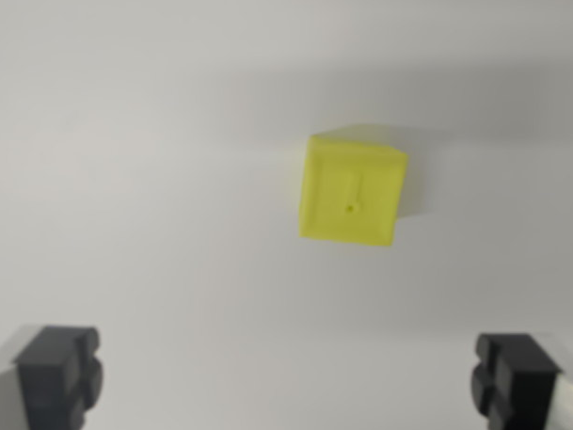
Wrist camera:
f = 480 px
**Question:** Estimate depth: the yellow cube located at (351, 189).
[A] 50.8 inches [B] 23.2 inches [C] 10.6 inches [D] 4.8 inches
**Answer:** [C] 10.6 inches

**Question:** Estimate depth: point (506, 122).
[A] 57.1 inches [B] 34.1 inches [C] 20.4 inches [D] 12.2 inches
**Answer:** [D] 12.2 inches

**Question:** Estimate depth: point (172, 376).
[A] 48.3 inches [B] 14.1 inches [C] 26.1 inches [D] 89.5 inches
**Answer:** [B] 14.1 inches

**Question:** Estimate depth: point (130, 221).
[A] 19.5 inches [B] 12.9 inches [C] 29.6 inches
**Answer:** [B] 12.9 inches

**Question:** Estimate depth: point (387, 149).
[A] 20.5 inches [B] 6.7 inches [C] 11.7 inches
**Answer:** [C] 11.7 inches

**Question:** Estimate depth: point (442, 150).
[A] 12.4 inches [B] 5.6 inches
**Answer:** [A] 12.4 inches

